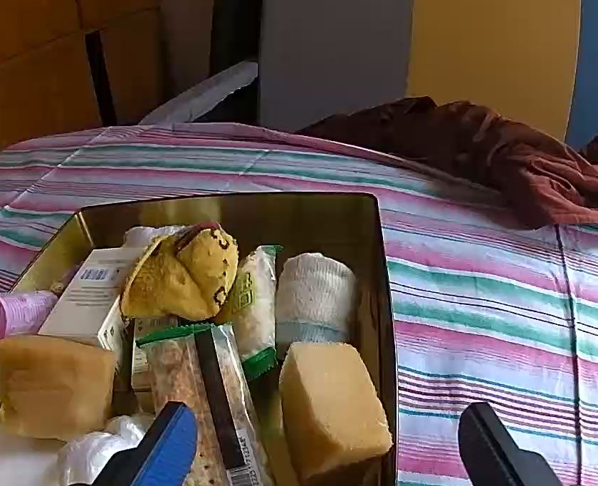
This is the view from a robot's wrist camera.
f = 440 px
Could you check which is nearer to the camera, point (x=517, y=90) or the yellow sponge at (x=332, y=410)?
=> yellow sponge at (x=332, y=410)
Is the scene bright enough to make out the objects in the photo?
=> Yes, the lighting is good enough to make out the objects clearly.
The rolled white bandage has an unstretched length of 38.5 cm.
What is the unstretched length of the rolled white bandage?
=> The rolled white bandage has an unstretched length of 38.5 cm.
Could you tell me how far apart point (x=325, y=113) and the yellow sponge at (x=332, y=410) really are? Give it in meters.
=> 0.946
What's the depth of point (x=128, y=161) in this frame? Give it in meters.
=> 0.582
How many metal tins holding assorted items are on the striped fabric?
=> One
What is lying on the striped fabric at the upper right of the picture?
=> A crumpled reddish-brown cloth
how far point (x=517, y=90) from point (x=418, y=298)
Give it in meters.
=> 0.749
